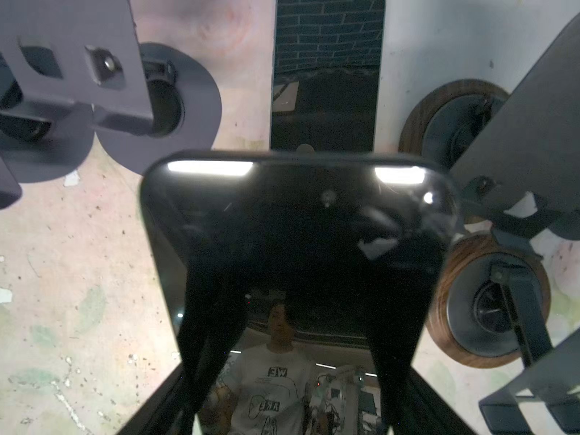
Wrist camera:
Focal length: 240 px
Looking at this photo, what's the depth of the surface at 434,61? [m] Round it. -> The depth is 0.18 metres.
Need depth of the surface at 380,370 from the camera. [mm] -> The camera is 70 millimetres from the surface at 380,370.
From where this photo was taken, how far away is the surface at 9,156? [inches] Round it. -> Close to 7 inches.
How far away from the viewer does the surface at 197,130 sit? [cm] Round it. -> Roughly 17 centimetres.
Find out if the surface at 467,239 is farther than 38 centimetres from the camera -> no
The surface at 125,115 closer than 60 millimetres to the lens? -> no
